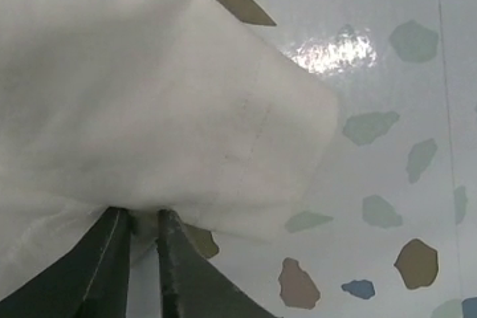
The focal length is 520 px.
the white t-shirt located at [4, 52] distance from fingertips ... 6 centimeters
